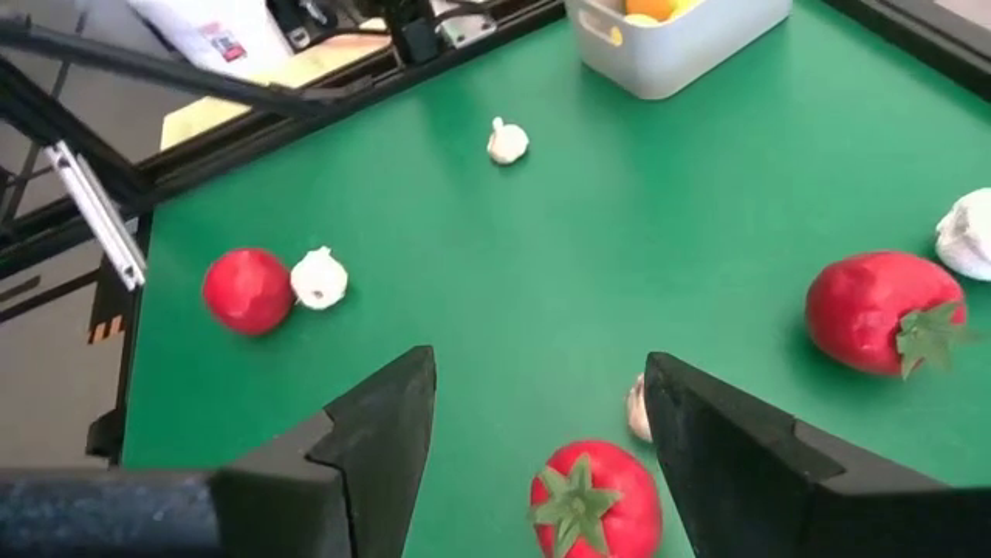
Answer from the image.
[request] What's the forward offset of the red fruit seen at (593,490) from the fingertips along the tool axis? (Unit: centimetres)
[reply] 9.4
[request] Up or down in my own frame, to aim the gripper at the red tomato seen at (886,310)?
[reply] down
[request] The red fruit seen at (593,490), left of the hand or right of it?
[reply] right
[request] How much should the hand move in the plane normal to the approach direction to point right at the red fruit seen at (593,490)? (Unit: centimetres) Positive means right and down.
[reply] (3.6, 12.2)
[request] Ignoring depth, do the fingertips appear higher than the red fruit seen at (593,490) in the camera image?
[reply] Yes.
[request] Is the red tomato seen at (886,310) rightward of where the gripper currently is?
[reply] Yes.
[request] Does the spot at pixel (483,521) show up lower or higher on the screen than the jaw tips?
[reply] Lower.
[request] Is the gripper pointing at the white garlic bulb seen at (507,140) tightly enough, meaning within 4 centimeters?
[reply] Yes.
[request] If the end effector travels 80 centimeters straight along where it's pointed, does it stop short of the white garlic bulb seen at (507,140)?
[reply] No.
